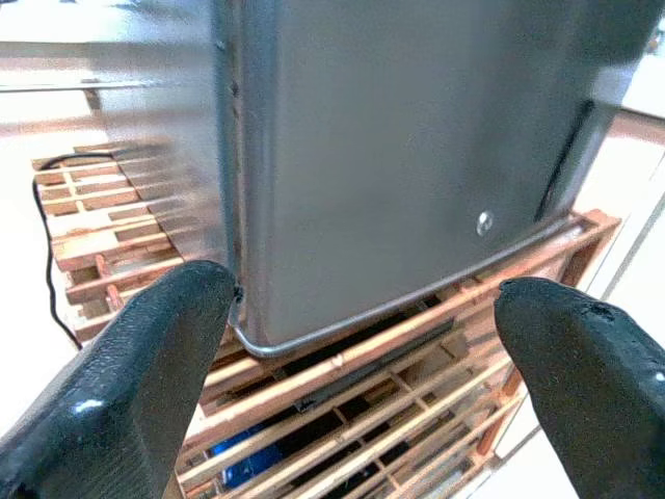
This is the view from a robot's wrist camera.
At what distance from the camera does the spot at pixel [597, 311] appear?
7.1cm

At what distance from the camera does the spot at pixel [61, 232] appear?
38.4cm

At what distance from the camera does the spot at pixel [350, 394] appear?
45.6cm

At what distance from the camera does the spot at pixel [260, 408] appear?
26.1cm

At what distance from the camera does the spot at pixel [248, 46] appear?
18.1cm

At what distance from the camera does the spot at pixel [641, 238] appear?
55.2cm

